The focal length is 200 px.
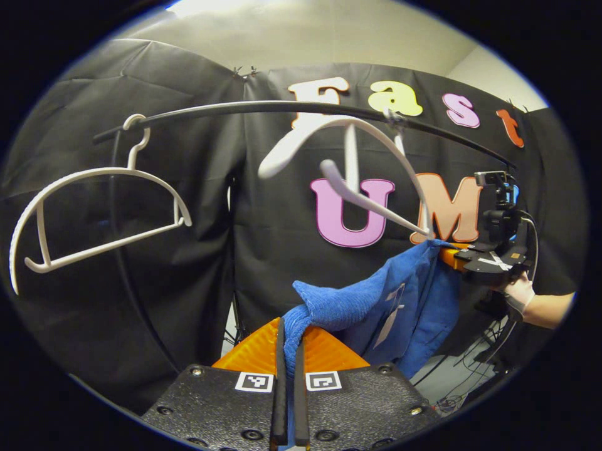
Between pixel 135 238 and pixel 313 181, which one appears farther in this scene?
pixel 313 181

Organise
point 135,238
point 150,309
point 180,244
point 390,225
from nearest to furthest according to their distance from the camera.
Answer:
1. point 135,238
2. point 150,309
3. point 180,244
4. point 390,225

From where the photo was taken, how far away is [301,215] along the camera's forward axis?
30.33 inches

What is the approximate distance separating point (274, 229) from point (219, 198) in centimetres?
26.0

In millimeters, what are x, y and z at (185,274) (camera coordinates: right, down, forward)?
(-377, 183, 559)

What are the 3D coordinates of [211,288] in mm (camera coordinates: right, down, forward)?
(-335, 268, 663)

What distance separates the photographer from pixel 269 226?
806 millimetres

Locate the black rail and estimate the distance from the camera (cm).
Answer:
(239, 107), 18.3 cm

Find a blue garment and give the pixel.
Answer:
[384, 300]

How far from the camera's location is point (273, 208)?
2.602 ft

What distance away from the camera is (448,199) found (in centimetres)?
59.3

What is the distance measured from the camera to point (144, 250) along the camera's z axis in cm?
42.1

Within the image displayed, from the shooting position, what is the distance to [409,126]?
231mm

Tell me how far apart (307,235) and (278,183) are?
25.8 cm

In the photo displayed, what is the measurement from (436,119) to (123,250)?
117.4cm

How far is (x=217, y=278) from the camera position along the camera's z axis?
0.715 metres

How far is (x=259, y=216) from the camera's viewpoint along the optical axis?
0.812 metres

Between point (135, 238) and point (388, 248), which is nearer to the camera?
point (135, 238)

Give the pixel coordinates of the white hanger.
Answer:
(352, 169)

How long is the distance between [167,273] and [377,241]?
2.389ft
